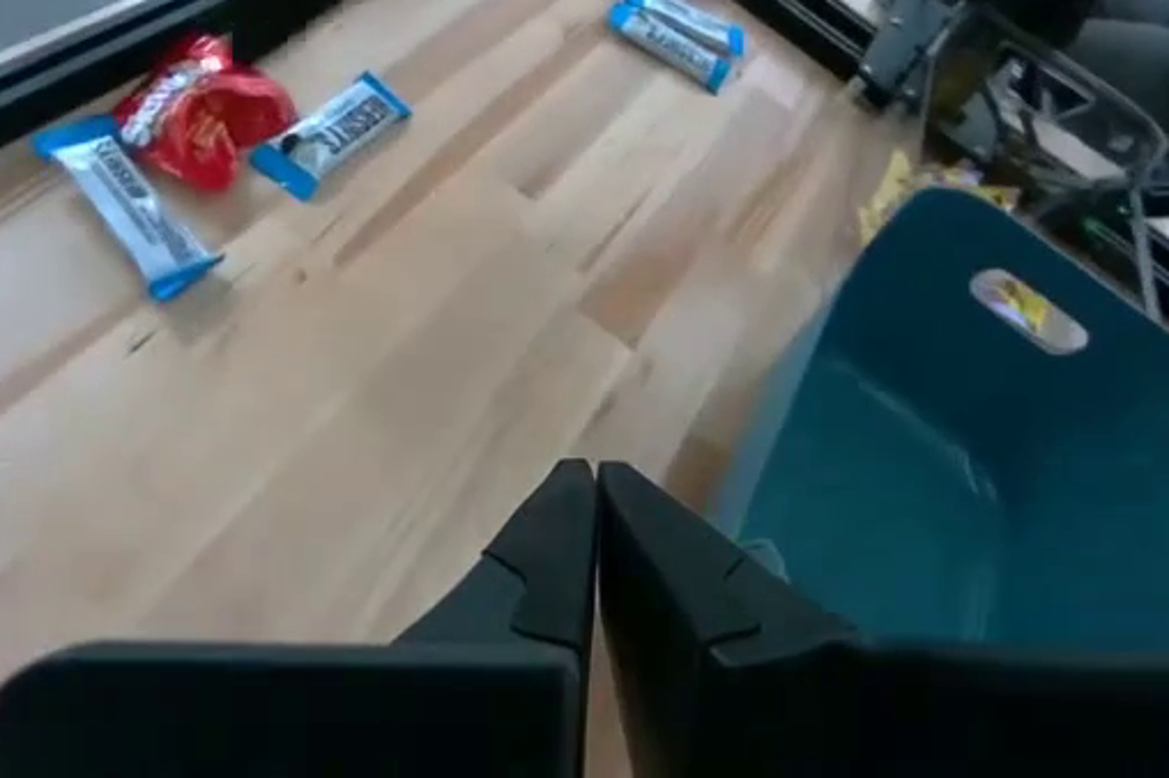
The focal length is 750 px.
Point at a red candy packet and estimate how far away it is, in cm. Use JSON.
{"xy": [208, 109], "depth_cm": 34.2}
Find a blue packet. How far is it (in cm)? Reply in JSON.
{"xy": [171, 258], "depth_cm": 30.4}
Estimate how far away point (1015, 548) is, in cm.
38.5
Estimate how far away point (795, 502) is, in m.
0.370
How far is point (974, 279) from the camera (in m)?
0.368
